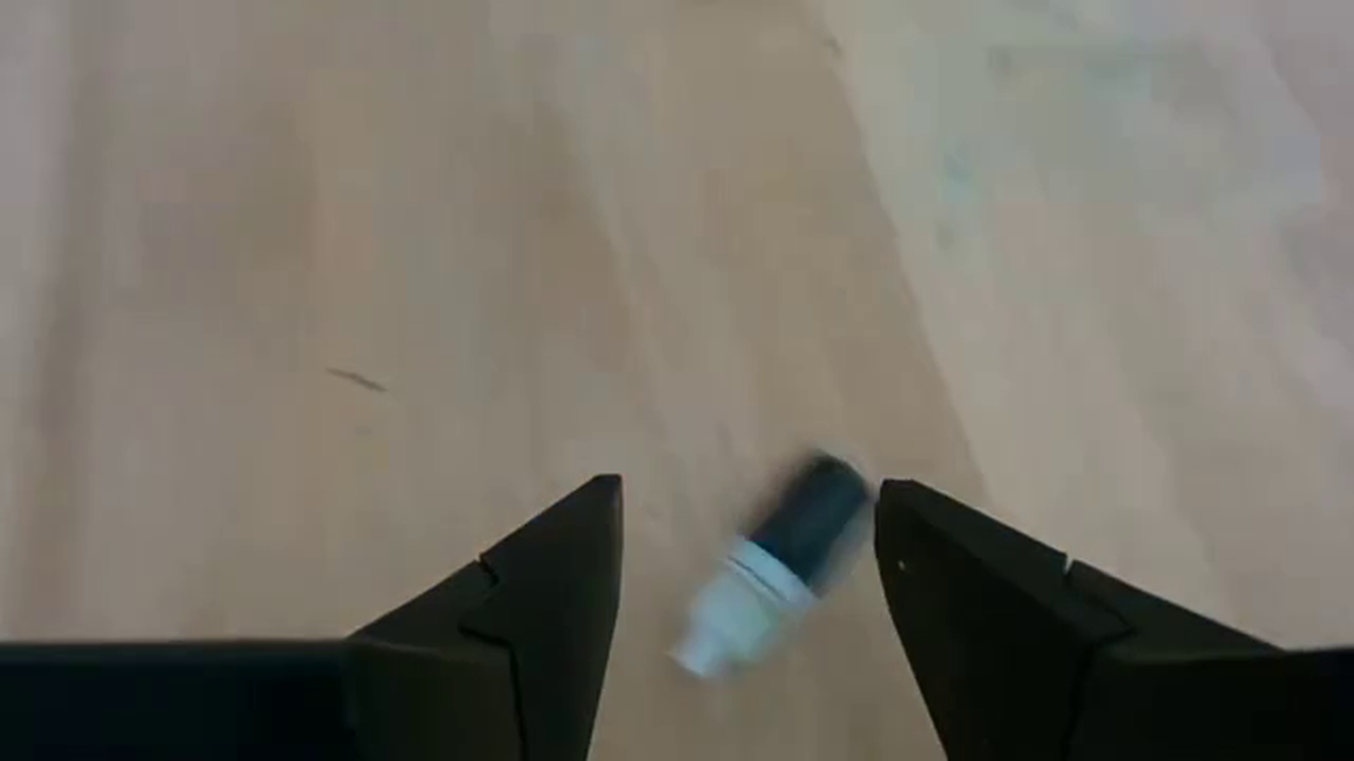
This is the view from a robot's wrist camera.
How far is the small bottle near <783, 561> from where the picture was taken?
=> The small bottle near <783, 561> sits about 5 in away.
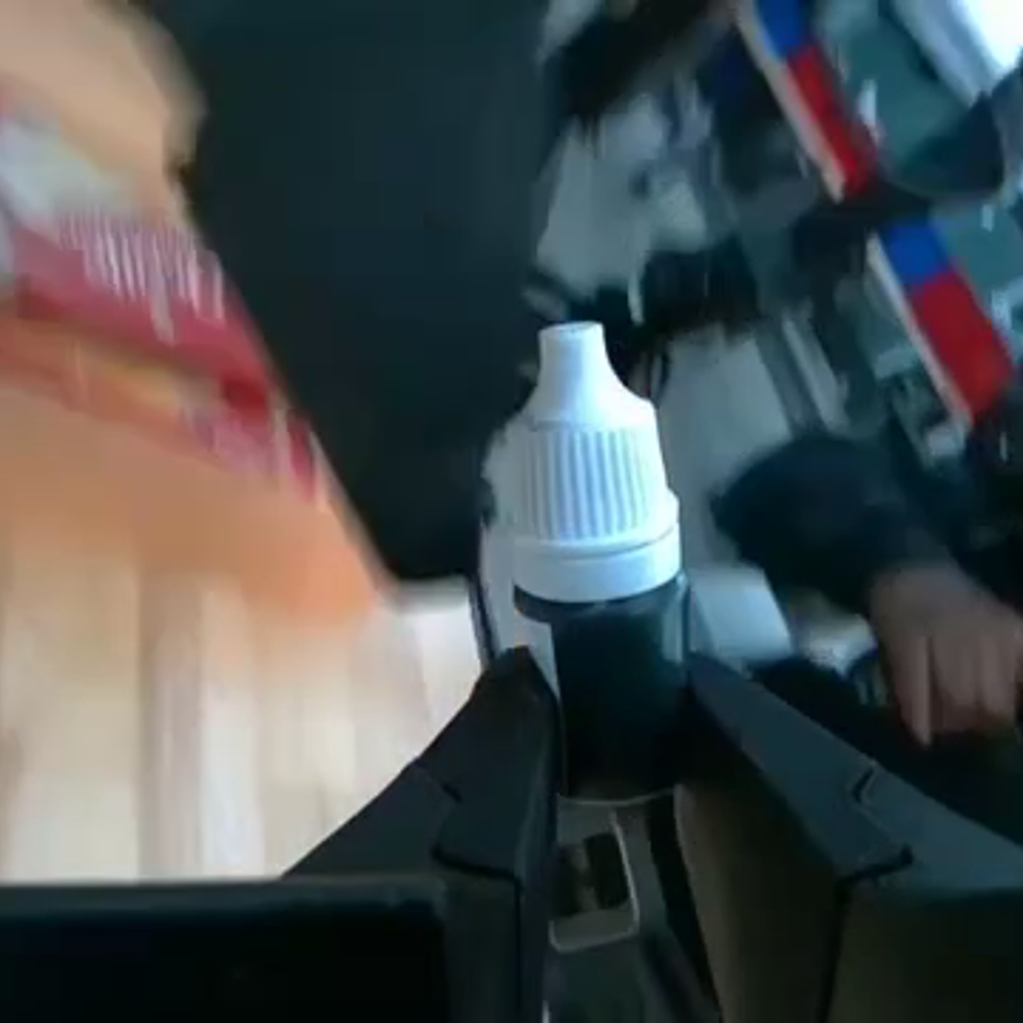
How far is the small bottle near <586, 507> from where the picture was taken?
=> The small bottle near <586, 507> sits about 4 in away.
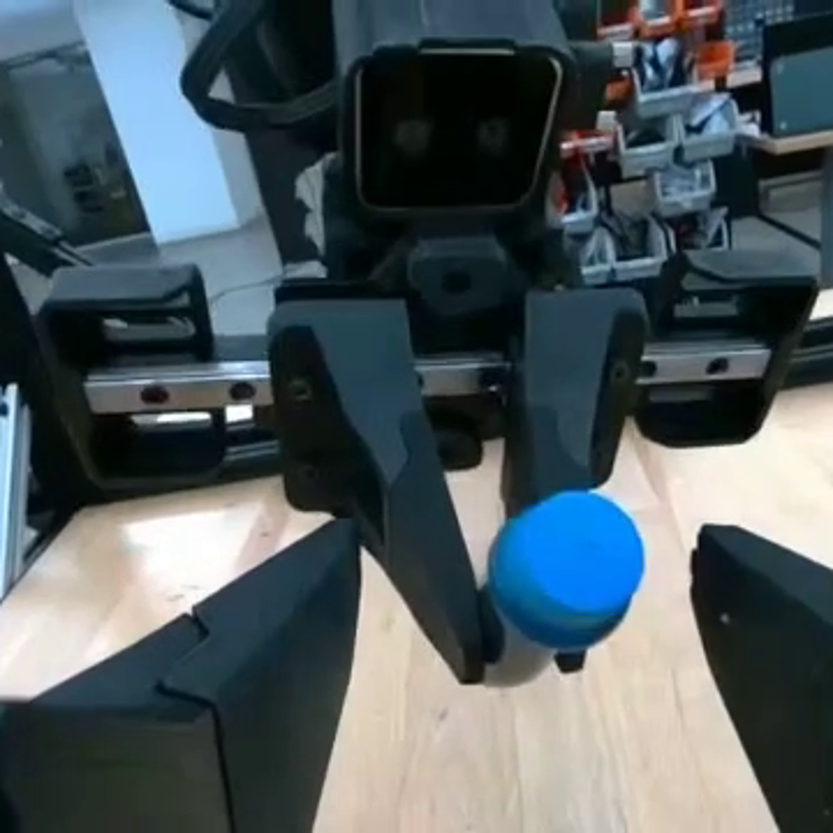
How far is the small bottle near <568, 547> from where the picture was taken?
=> The small bottle near <568, 547> sits about 4 in away.
